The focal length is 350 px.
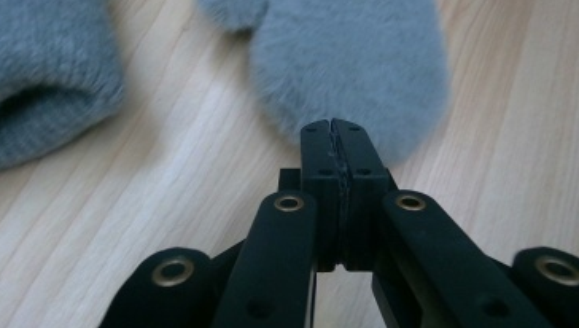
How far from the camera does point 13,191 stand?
0.131 meters

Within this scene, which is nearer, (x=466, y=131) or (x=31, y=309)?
(x=31, y=309)

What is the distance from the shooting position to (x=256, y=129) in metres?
0.145

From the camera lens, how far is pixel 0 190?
0.431 feet

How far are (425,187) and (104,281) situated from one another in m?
0.123

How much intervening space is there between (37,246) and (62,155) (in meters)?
0.034

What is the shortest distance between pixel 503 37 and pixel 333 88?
106 millimetres

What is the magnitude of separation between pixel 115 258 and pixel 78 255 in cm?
1.3

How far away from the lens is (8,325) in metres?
0.115

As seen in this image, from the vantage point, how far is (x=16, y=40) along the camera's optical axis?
0.102 m

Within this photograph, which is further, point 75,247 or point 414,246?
point 75,247

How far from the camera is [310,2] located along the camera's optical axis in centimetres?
16.1

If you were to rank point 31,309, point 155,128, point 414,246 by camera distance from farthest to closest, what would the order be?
point 155,128, point 31,309, point 414,246

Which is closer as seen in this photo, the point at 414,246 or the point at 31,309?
the point at 414,246

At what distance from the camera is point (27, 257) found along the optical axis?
0.123m

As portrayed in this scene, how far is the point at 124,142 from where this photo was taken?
0.141m

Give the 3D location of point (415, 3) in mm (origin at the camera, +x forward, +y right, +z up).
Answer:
(174, 66, 83)

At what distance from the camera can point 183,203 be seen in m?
0.132

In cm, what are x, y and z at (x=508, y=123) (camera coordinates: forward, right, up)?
(15.3, 10.1, 1.9)

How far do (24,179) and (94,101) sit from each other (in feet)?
0.149

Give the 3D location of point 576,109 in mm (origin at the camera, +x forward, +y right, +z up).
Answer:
(158, 139, 26)

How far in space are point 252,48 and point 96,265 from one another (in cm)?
10.5

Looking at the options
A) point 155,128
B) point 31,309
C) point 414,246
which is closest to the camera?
point 414,246
